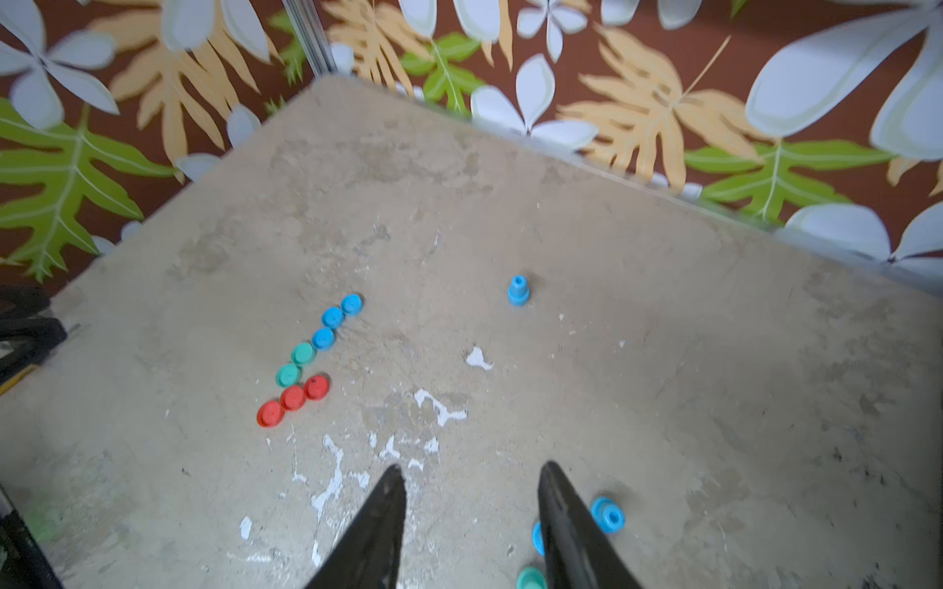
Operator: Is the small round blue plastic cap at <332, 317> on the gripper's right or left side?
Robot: Pretty sure it's left.
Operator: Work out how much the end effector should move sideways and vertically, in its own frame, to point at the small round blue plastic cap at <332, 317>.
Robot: It's 17.5 cm left and 12.4 cm down in the gripper's frame.
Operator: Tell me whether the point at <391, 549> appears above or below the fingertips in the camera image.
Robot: In the camera image, the point at <391, 549> is below the fingertips.
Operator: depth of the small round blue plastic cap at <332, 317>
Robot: 41.5 cm from the camera.
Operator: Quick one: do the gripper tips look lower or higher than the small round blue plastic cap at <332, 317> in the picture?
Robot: The gripper tips are lower in the picture.
